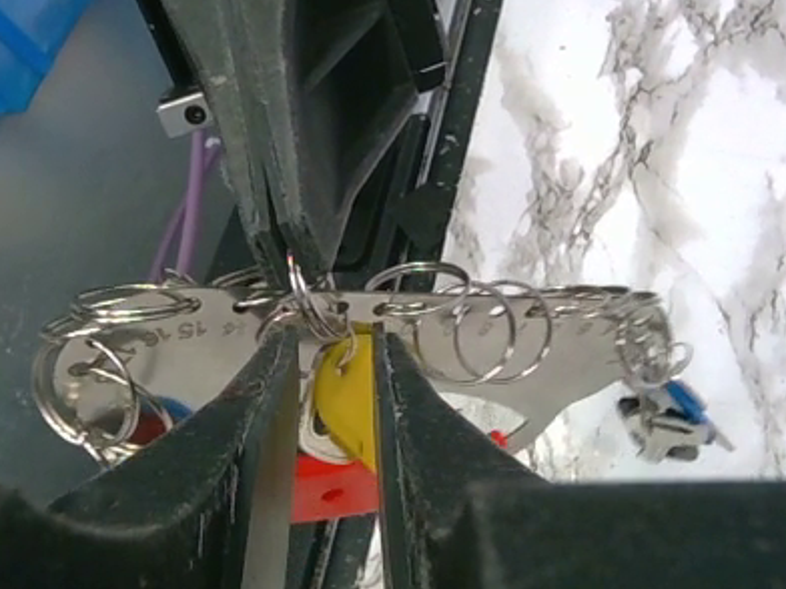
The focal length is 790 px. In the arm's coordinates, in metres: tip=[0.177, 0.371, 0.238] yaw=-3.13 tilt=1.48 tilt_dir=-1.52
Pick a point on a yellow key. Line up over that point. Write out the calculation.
Yellow key: at (347, 385)
Where the gripper would land: (336, 348)
Gap right in the image ≈ 0.004 m
Gap up in the image ≈ -0.009 m
Image right, in the arm's axes = (cos(yaw), sin(yaw)) = (cos(-3.13), sin(-3.13)) = (-1.000, -0.012)
Image up, in the arm's axes = (-sin(yaw), cos(yaw)) = (0.012, -1.000)
Move = gap right × image right + gap up × image up = 0.004 × (-1.000, -0.012) + (-0.009) × (0.012, -1.000) = (-0.004, 0.009) m
Goal = tip + move = (0.177, 0.371) + (-0.004, 0.009) = (0.173, 0.380) m
Length of the move = √((-0.004)² + 0.009²) = 0.010 m
Lined up already (within 0.02 m)? 0.010 < 0.02, so yes
